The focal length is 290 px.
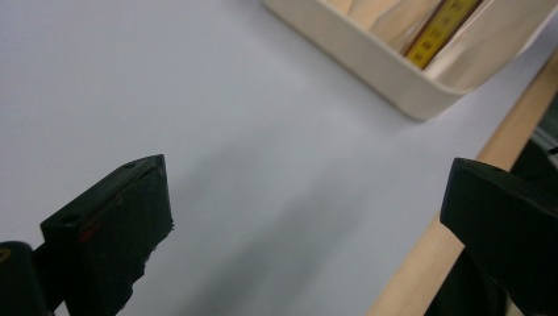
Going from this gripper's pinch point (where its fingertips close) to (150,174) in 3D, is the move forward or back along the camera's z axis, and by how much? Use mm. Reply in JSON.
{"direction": "back", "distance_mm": 35}

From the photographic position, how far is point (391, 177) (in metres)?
0.231

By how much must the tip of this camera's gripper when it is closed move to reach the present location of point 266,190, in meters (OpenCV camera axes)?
(-0.019, 0.016, 0.098)

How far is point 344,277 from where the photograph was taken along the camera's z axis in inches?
7.55

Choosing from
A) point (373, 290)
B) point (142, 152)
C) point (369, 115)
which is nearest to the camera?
point (373, 290)

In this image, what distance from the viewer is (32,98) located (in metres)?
0.219

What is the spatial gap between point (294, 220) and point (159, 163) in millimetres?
137

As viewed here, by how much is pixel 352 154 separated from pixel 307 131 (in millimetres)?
42

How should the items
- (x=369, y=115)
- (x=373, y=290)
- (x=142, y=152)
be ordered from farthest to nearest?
(x=369, y=115)
(x=142, y=152)
(x=373, y=290)

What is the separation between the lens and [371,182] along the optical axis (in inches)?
8.92

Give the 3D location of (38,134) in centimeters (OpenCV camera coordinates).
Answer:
(-17.5, -1.7, 20.7)

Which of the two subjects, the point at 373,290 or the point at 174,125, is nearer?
the point at 373,290

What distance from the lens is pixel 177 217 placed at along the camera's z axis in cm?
19.4

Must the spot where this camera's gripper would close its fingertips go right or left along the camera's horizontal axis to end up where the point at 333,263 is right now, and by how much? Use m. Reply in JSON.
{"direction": "right", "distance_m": 0.028}

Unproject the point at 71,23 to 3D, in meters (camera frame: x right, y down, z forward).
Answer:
(-0.189, -0.123, 0.258)

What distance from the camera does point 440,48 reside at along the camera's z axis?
0.725ft

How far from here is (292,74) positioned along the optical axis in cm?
26.5

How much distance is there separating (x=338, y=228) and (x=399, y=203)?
55 millimetres

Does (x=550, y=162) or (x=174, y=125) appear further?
(x=550, y=162)

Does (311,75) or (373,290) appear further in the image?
(311,75)

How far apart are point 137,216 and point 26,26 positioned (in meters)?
0.285

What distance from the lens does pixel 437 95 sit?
0.217 m

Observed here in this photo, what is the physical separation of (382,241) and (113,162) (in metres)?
0.202

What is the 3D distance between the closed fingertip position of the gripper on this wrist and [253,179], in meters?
0.105

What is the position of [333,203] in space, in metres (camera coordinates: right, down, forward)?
(0.041, 0.034, 0.214)

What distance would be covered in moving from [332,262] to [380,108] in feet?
0.477

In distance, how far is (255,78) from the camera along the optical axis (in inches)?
10.13
